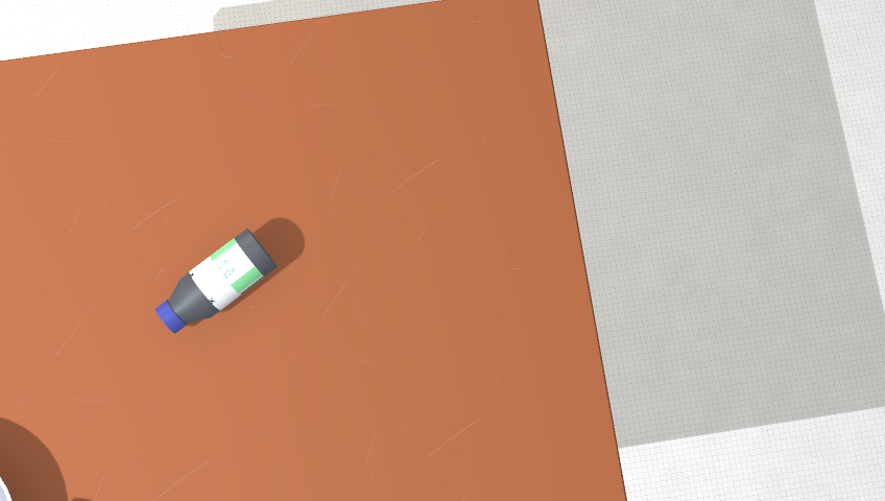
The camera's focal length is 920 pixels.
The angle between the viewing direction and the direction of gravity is 9°.
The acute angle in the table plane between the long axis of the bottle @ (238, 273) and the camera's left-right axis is 38°.
